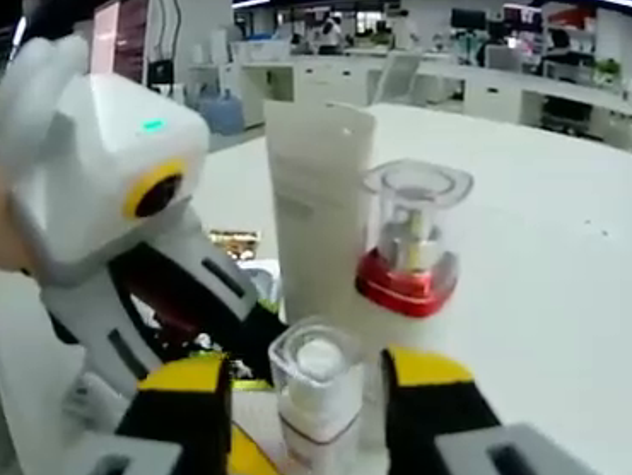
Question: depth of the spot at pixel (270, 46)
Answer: About 3.28 m.

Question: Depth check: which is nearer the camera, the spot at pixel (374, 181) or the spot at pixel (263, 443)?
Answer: The spot at pixel (374, 181).

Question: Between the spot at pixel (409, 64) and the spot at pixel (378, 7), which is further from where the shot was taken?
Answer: The spot at pixel (378, 7).

